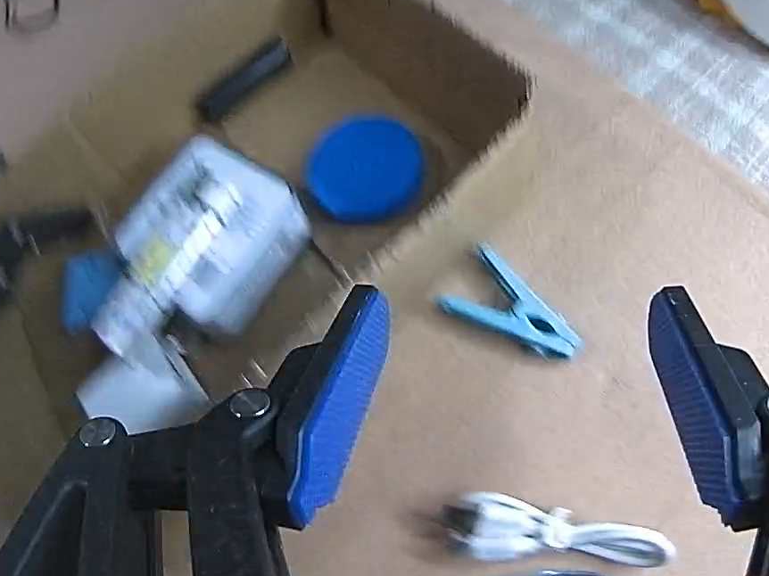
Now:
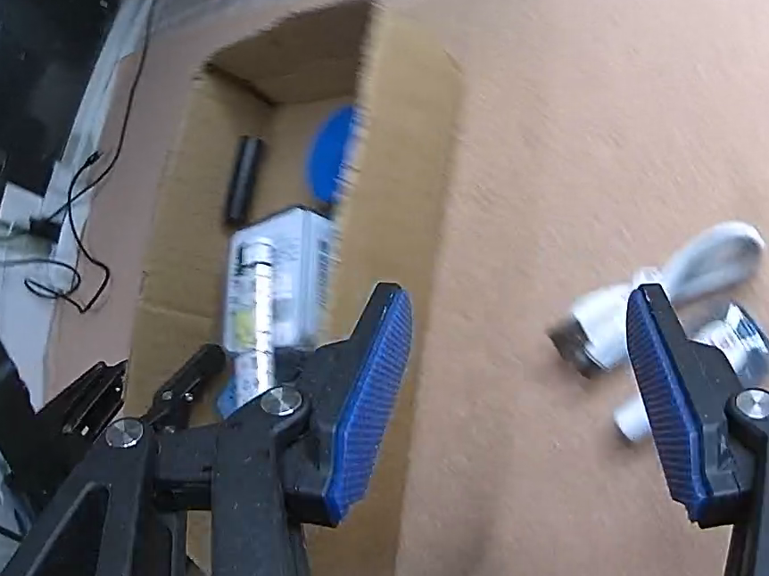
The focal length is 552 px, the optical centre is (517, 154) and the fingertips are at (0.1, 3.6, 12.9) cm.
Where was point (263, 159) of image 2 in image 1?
[279, 77]
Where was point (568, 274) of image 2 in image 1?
[491, 457]
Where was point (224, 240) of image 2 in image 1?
[184, 125]
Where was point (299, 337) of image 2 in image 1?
[209, 317]
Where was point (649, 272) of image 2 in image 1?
[564, 509]
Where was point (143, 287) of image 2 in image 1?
[79, 104]
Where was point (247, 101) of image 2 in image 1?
[308, 8]
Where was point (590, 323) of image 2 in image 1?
[486, 518]
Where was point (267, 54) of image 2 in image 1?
out of view
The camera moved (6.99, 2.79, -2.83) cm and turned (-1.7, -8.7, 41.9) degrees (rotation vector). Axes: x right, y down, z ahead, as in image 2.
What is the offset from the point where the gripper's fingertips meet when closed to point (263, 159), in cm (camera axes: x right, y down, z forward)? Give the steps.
Same point in image 1: (279, 77)
Lens distortion: noticeable, but triangulation still works here
Without the rotation = (279, 77) rotated by (1.7, 8.7, -41.9) degrees = (370, 207)
Shift in x = 370 - 263 = 107 px
Pixels from centre = 370 - 517 = -147 px
Depth = (focal length · move right - pixels from centre · move ahead) / shift = (552 · 6.99 - (-147) · (-2.83)) / 107 = (3858.48 - 416.01) / 107 = 3442.47 / 107 = 32.2 cm
Right of the camera ≈ -15.9 cm
Down from the camera ≈ 0.3 cm
Offset = (right, down, depth) - fingertips = (-15.9, 0.3, 32.2) - (0.1, 3.6, 12.9) = (-16.0, -3.3, 19.3) cm
Is that point where the fingertips would close? no
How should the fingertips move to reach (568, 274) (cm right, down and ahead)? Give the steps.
Same point in image 1: (491, 457)
Lens distortion: too large to triangulate
Depth ≈ 20.4 cm
Right of the camera = (x - centre x) · depth / focal length = (568 - 517) · 20.4 / 552 = 1.9 cm
Down from the camera = (y - centre y) · depth / focal length = (274 - 154) · 20.4 / 552 = 4.4 cm
Offset = (right, down, depth) - fingertips = (1.9, 4.4, 20.4) - (0.1, 3.6, 12.9) = (1.8, 0.8, 7.5) cm
Is that point where the fingertips would close? no
